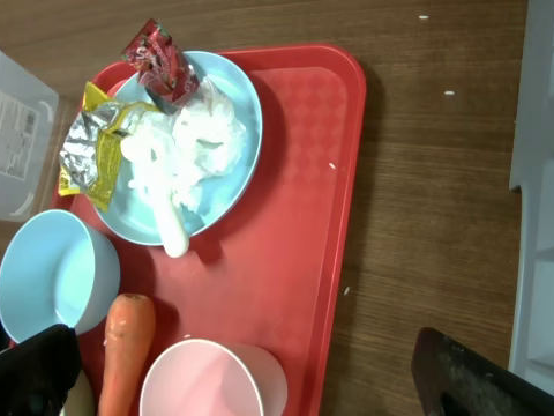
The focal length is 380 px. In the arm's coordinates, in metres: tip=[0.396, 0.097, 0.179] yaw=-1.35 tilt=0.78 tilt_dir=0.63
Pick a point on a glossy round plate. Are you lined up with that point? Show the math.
Glossy round plate: pixel (128, 215)
Going straight down, the gripper lands at: (340, 325)
Error right in the picture: about -0.191 m
Error up in the picture: about 0.096 m
Picture right, in the arm's axes = (cos(yaw), sin(yaw)) = (cos(-1.35), sin(-1.35)) = (0.219, -0.976)
Picture up, in the arm's axes = (-sin(yaw), cos(yaw)) = (0.976, 0.219)
Move = error right * picture right + error up * picture up = -0.191 * (0.219, -0.976) + 0.096 * (0.976, 0.219) = (0.052, 0.207) m
Target = tip + move = (0.396, 0.097) + (0.052, 0.207) = (0.448, 0.304) m
Length of the move = sqrt(0.052^2 + 0.207^2) = 0.213 m
Lined up (within 0.02 m)? 0.213 >= 0.02, so no
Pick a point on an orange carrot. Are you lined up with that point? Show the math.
Orange carrot: pixel (132, 316)
Going straight down, the gripper lands at: (340, 325)
Error right in the picture: about -0.153 m
Error up in the picture: about 0.005 m
Picture right, in the arm's axes = (cos(yaw), sin(yaw)) = (cos(-1.35), sin(-1.35)) = (0.219, -0.976)
Picture up, in the arm's axes = (-sin(yaw), cos(yaw)) = (0.976, 0.219)
Move = error right * picture right + error up * picture up = -0.153 * (0.219, -0.976) + 0.005 * (0.976, 0.219) = (-0.029, 0.150) m
Target = tip + move = (0.396, 0.097) + (-0.029, 0.150) = (0.367, 0.247) m
Length of the move = sqrt((-0.029)^2 + 0.150^2) = 0.153 m
Lined up (within 0.02 m)? 0.153 >= 0.02, so no
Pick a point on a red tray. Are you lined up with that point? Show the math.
Red tray: pixel (247, 290)
Going straight down, the gripper lands at: (340, 325)
Error right in the picture: about -0.070 m
Error up in the picture: about 0.025 m
Picture right, in the arm's axes = (cos(yaw), sin(yaw)) = (cos(-1.35), sin(-1.35)) = (0.219, -0.976)
Picture up, in the arm's axes = (-sin(yaw), cos(yaw)) = (0.976, 0.219)
Move = error right * picture right + error up * picture up = -0.070 * (0.219, -0.976) + 0.025 * (0.976, 0.219) = (0.009, 0.074) m
Target = tip + move = (0.396, 0.097) + (0.009, 0.074) = (0.405, 0.171) m
Length of the move = sqrt(0.009^2 + 0.074^2) = 0.075 m
Lined up (within 0.02 m)? 0.075 >= 0.02, so no
